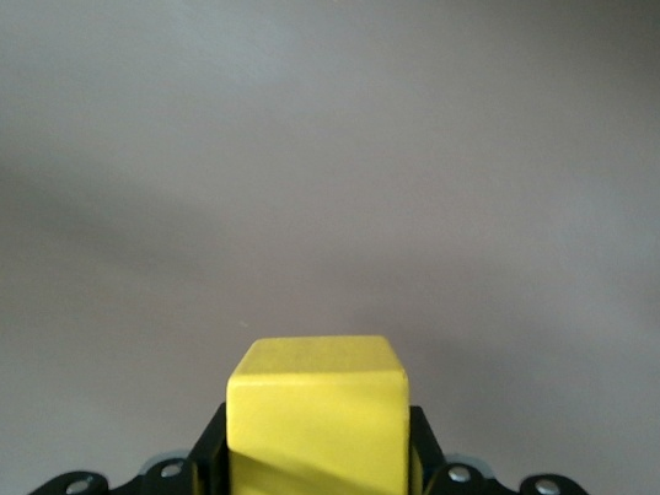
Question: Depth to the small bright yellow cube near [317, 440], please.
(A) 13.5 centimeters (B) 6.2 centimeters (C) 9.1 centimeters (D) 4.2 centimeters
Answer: (A)

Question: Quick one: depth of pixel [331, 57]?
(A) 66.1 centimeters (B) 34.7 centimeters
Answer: (B)

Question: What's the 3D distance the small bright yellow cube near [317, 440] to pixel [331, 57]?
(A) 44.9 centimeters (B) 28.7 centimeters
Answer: (B)

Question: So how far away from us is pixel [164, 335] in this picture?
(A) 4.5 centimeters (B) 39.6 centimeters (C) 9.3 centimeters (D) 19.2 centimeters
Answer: (B)

